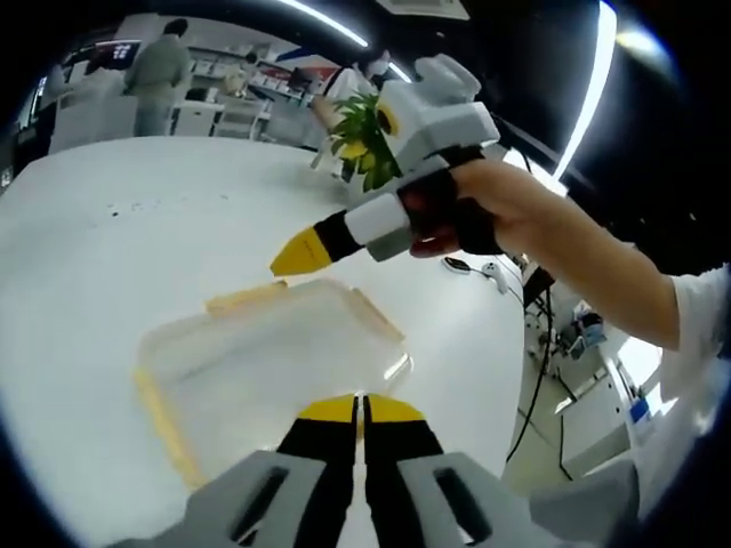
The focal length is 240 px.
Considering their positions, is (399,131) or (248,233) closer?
(399,131)

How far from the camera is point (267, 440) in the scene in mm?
143

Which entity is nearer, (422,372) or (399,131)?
(399,131)

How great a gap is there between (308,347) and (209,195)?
0.340m

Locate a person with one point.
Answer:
(158, 71)

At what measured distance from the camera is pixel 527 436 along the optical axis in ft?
4.136

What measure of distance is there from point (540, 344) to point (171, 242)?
3409 millimetres

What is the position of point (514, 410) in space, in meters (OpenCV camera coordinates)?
(0.245, 0.202, 0.285)

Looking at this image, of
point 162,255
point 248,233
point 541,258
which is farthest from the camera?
point 248,233

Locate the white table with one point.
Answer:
(126,240)

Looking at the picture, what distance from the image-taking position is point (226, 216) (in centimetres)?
33.3

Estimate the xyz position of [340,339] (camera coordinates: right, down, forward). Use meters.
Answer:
(-0.022, 0.062, 0.261)

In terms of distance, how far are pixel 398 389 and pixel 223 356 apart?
0.178 meters

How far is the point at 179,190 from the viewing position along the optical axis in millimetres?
325

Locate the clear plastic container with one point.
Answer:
[268, 356]

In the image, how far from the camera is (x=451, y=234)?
0.581 ft

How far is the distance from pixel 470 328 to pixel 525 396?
2.000m

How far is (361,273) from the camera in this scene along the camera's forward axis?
1.263ft

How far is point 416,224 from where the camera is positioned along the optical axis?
0.136 m

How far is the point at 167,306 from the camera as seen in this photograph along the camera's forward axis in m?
0.178
